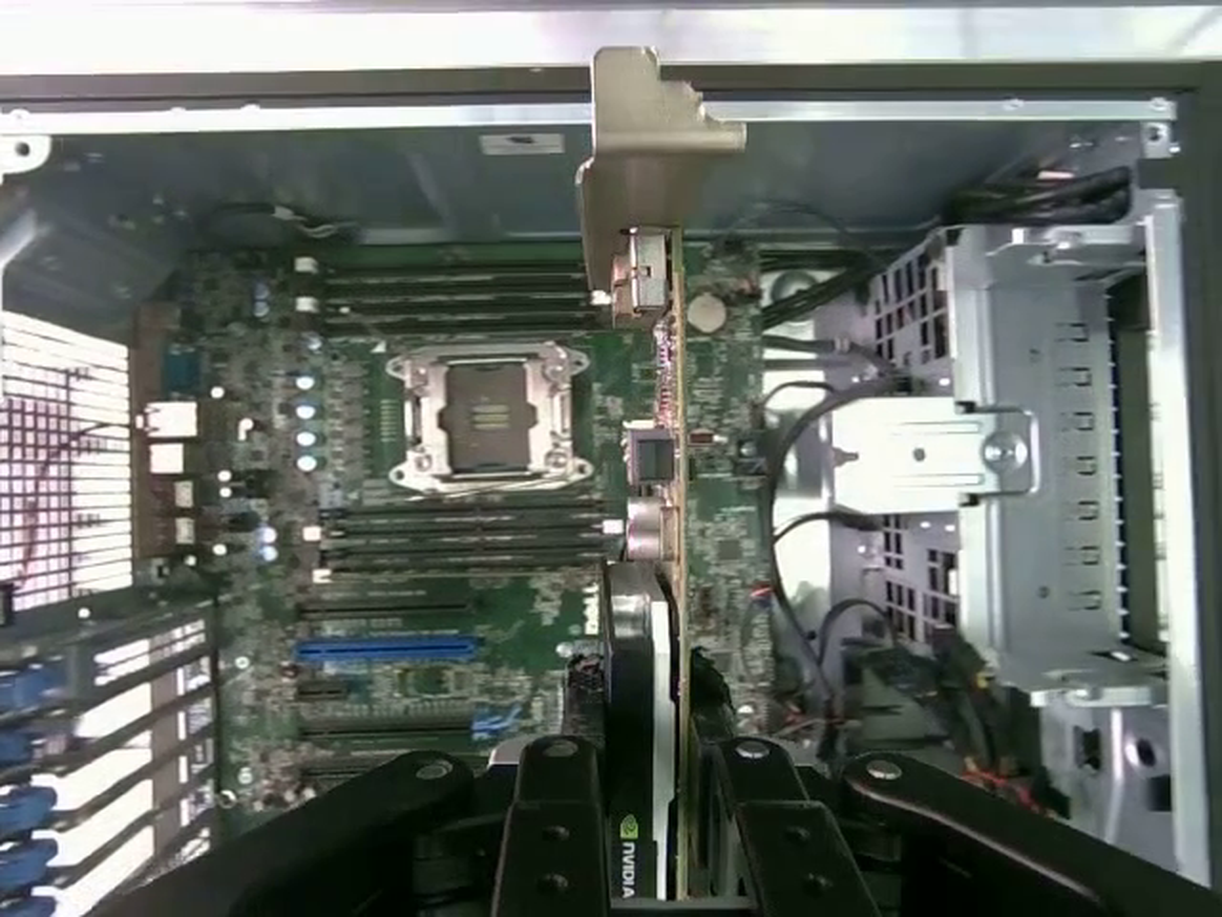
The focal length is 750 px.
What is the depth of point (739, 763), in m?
0.10
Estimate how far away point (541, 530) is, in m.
0.39
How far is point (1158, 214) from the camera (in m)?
0.25
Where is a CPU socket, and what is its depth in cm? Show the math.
Location: (485, 405)
Edges: (406, 420), (572, 416)
Size in the image = √((572 - 406)² + (420 - 416)²) = 166 px
Real size ≈ 8.5 cm
Distance from the camera = focal length · real size / size in the image = 750 · 8.5 / 166 = 38.4 cm
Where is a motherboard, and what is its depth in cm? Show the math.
Location: (401, 438)
Edges: (143, 543), (758, 523)
Size in the image = √((758 - 143)² + (543 - 523)²) = 615 px
Real size ≈ 30.4 cm
Distance from the camera = focal length · real size / size in the image = 750 · 30.4 / 615 = 37.1 cm
